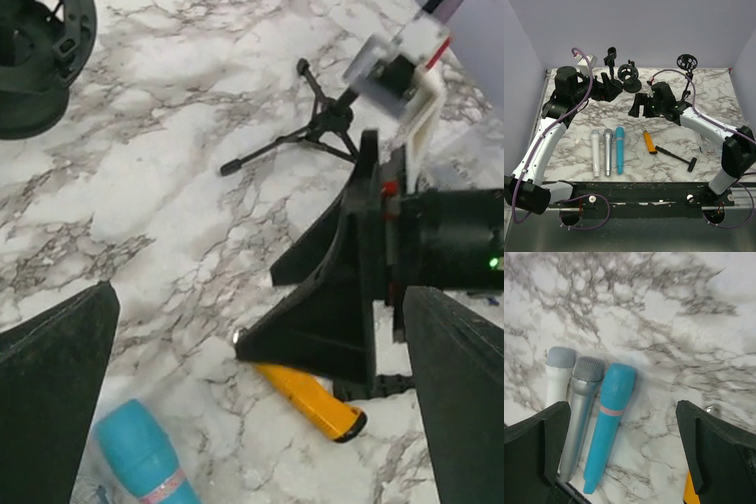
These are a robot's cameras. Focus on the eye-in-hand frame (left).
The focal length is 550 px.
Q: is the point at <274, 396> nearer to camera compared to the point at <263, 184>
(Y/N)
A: Y
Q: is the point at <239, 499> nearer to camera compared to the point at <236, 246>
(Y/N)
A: Y
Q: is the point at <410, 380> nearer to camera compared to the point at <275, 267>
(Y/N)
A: N
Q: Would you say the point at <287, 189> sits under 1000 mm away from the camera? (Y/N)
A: Y
